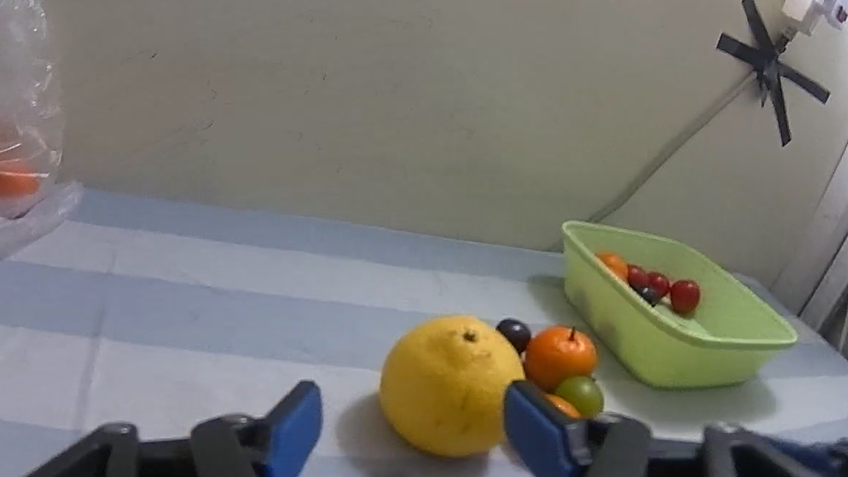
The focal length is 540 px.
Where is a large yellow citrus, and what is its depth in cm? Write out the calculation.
Location: (446, 376)
Edge pixels: (426, 451), (472, 317)
Apparent size = √((472 − 426)² + (451 − 317)²) = 142 px
Actual size ≈ 6.1 cm
Depth = focal length × actual size ÷ apparent size = 540 × 6.1 ÷ 142 = 23.2 cm
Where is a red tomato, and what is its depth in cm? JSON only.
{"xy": [683, 294], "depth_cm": 43.5}
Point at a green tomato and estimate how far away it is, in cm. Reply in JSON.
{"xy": [583, 392], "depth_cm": 26.6}
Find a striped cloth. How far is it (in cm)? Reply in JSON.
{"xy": [165, 317], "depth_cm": 25.8}
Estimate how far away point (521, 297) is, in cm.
39.4
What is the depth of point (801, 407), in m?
0.358
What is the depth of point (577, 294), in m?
0.395
